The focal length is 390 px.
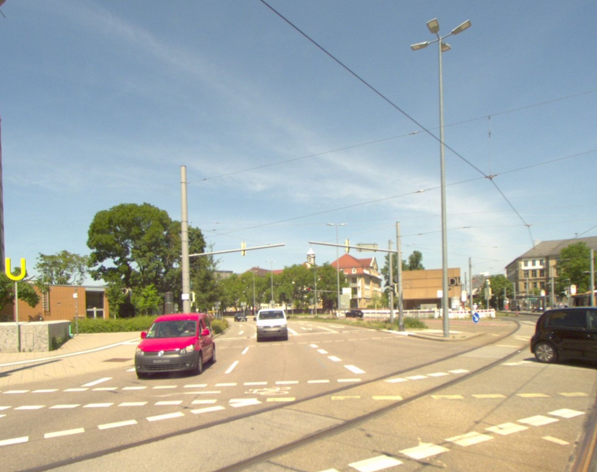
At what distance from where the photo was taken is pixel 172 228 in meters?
68.5

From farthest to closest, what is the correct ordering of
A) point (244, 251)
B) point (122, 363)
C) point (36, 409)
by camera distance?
point (244, 251), point (122, 363), point (36, 409)

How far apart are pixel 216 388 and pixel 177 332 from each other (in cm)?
463

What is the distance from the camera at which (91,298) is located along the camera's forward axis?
157 feet

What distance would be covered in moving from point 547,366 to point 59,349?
2084 cm

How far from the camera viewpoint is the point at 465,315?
46.3m

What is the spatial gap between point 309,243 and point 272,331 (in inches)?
256

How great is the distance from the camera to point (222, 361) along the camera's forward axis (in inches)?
553

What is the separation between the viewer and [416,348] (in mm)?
15181

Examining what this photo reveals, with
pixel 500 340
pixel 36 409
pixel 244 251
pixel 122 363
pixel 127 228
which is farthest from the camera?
pixel 127 228

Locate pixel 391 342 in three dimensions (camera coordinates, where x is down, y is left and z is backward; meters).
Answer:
(5.03, -4.33, -18.01)

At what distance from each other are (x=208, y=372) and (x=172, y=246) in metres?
53.6

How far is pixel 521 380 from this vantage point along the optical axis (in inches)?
321

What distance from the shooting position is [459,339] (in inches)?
673

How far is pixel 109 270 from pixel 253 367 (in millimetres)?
60605

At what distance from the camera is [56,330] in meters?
18.0

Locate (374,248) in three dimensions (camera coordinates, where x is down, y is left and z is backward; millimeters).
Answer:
(957, -4821, -26153)

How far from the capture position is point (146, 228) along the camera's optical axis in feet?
229

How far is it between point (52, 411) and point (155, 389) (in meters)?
2.40

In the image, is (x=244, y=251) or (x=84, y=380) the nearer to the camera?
(x=84, y=380)

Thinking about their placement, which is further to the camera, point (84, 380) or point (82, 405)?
point (84, 380)

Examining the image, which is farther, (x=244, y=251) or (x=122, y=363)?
(x=244, y=251)

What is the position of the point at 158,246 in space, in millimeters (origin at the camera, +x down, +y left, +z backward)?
(1757, 24082, -65368)
